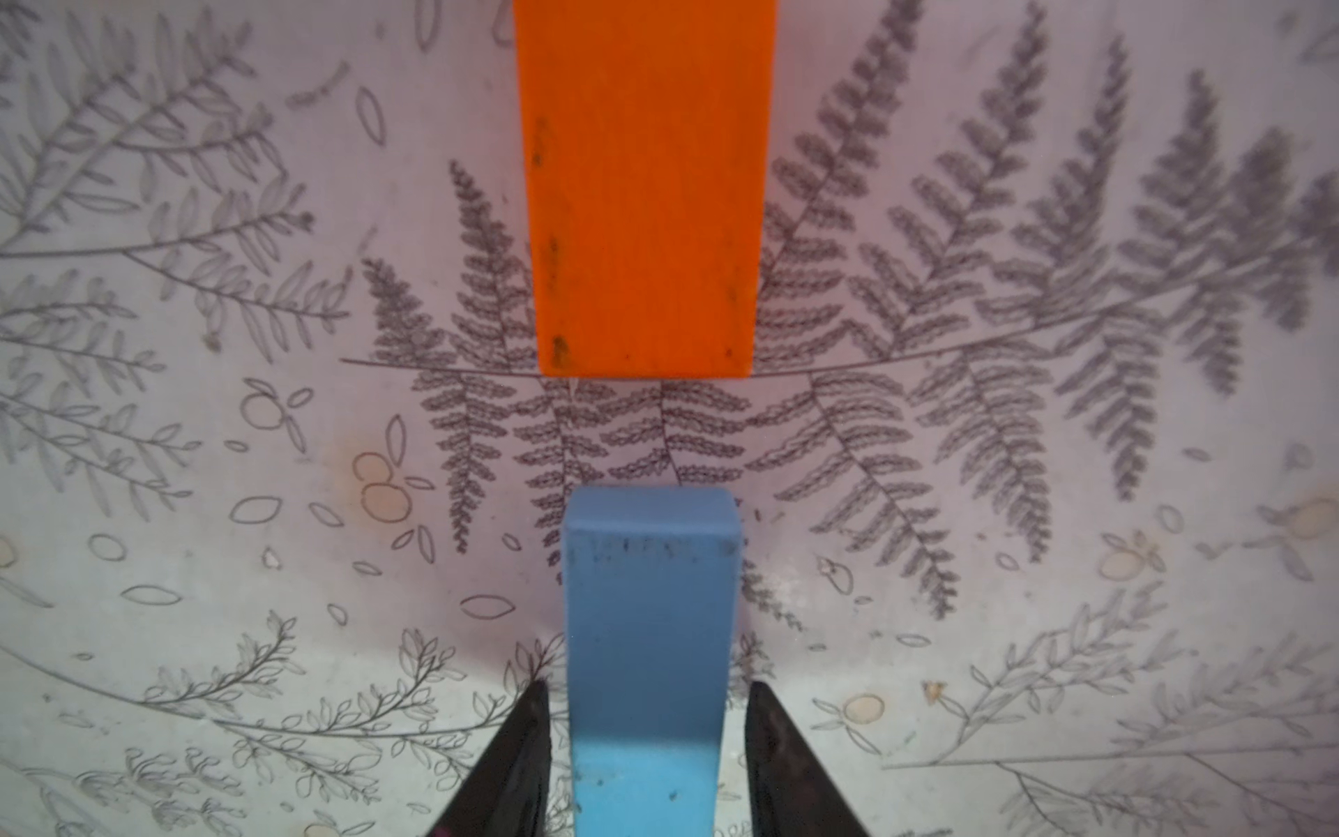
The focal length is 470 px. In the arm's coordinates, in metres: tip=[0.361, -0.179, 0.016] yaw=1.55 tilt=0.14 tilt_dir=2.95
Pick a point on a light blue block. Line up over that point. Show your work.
Light blue block: at (652, 615)
Where the gripper would land: (652, 699)
Offset right in the image: about 0.000 m
Offset up in the image: about 0.029 m
Image right, in the arm's axes = (cos(yaw), sin(yaw)) = (cos(1.55), sin(1.55)) = (0.021, 1.000)
Image up, in the arm's axes = (-sin(yaw), cos(yaw)) = (-1.000, 0.021)
Move = offset right * image right + offset up * image up = 0.000 * (0.021, 1.000) + 0.029 * (-1.000, 0.021) = (-0.029, 0.001) m
Target = tip + move = (0.361, -0.179) + (-0.029, 0.001) = (0.332, -0.178) m
Length of the move = sqrt((-0.029)^2 + 0.001^2) = 0.029 m
Lined up before moving (within 0.02 m)? 0.029 >= 0.02, so no
